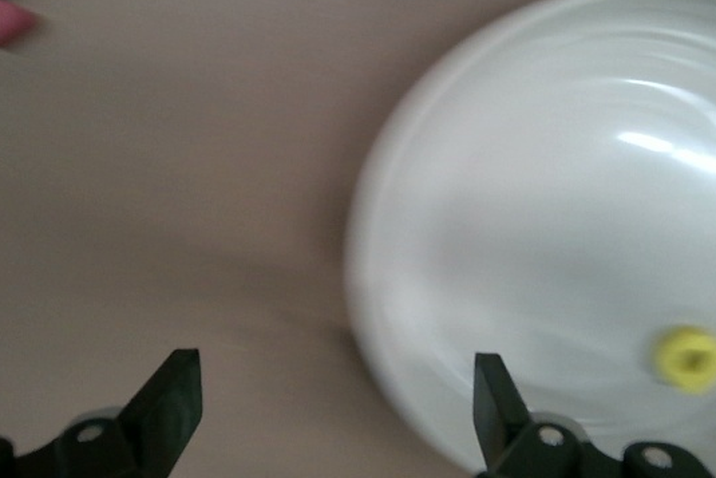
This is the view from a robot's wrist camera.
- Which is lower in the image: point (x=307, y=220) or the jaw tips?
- In the image, the jaw tips appear lower than point (x=307, y=220).
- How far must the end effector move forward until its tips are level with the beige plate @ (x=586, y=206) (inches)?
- Measured along the approach axis, the fingertips are short of the beige plate by 1.7 inches.
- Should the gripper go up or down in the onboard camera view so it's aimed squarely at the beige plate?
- For pointing at the beige plate, the required shift in the wrist image is up.
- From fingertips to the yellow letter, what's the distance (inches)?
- From the end effector fingertips to the yellow letter it is 5.8 inches.
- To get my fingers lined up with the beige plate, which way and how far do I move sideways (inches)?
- The lateral move that lines the hand up with the beige plate is 3.7 inches to the right.
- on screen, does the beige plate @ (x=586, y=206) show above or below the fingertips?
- The beige plate @ (x=586, y=206) appears above the fingertips in the picture.
